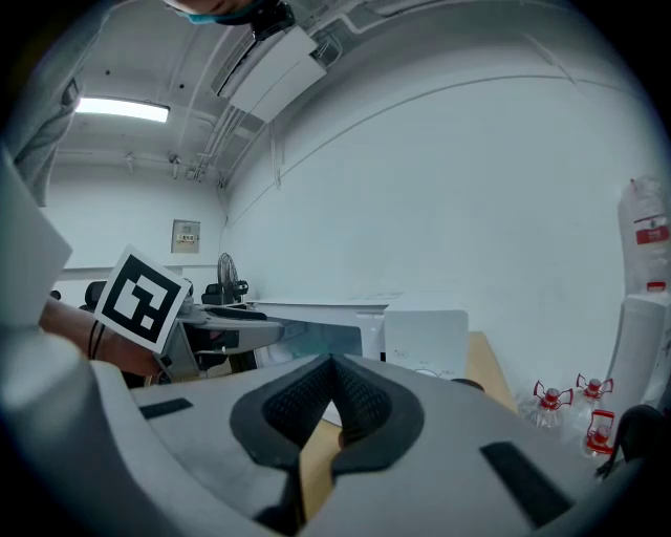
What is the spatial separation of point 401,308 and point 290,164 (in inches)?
64.25

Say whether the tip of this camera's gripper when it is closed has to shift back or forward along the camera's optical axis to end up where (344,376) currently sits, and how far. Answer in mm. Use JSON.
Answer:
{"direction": "back", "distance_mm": 20}

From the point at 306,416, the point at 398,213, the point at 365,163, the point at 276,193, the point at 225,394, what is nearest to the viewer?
the point at 225,394

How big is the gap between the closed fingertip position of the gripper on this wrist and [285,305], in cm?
18.9

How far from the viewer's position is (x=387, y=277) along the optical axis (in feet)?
2.689

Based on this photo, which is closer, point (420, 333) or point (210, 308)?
point (420, 333)

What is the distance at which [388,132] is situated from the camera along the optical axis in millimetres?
751

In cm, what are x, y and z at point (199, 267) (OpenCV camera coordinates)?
(-222.3, -10.0, 214.8)

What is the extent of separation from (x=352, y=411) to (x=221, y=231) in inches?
125.84

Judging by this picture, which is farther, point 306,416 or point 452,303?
point 452,303

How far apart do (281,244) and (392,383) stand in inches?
56.47

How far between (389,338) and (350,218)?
34.99 inches

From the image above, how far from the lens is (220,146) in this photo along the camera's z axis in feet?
5.271

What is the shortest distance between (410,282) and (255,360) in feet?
2.370

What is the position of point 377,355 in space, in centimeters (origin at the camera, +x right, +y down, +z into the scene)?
(5.5, 10.4, 18.7)

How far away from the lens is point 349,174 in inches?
36.51

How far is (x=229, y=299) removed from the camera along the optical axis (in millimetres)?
1489

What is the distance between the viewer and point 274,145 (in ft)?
4.509

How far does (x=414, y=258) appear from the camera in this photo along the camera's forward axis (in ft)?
2.391

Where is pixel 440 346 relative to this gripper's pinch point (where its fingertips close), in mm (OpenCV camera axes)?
(103, 13, 14)

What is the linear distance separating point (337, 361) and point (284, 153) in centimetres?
187.2

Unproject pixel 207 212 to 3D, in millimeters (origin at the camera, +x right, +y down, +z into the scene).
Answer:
(-2211, -1067, 2208)

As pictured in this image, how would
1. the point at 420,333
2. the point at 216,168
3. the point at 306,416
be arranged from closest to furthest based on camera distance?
the point at 306,416, the point at 420,333, the point at 216,168

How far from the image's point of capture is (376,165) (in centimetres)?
81.5

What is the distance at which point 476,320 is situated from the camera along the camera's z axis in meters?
0.551

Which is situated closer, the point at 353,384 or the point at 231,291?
the point at 353,384

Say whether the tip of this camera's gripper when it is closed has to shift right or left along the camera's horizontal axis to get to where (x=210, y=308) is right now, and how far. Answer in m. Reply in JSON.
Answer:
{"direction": "left", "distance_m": 0.163}
